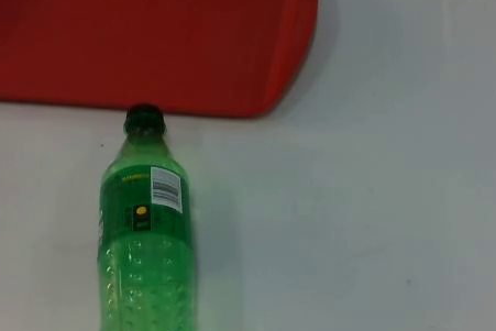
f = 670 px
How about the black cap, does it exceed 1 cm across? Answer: Yes.
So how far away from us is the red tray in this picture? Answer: Around 65.2 cm.
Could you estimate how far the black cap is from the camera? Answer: Around 51.6 cm.
